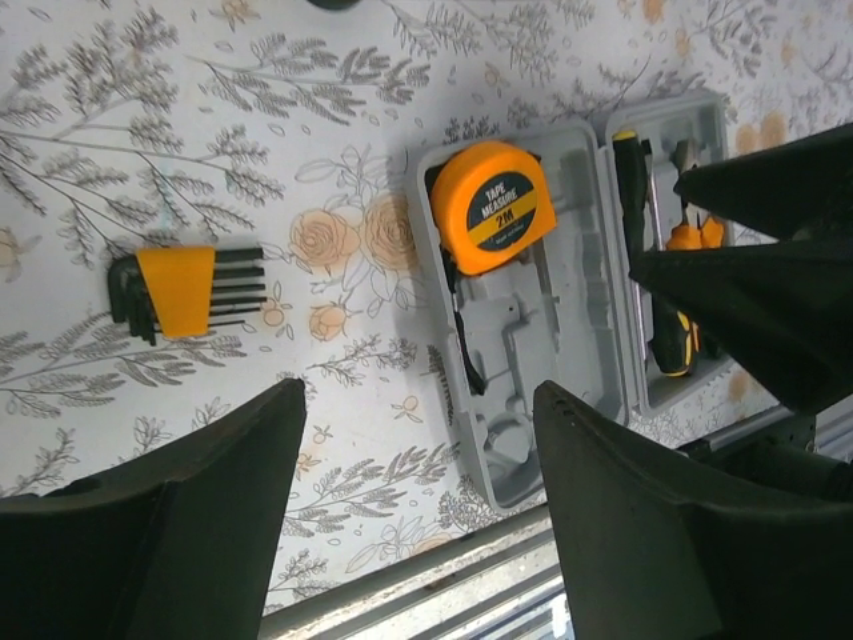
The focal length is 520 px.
Input: Is the black-and-yellow screwdriver at (x=673, y=352) still farther away than 9 cm along the line the tool tip is pointing?
Output: Yes
Input: Gripper needs to go left or right to reach the tape measure at (x=489, y=200)?
Output: Right
Input: how far forward along the tool axis is the tape measure at (x=489, y=200) relative to the finger tips
Round it.
Output: Approx. 12 cm
Input: Estimate the left/right move needed to align the gripper with the black-and-yellow screwdriver at (x=673, y=352). Round it.
Output: Right 17 cm
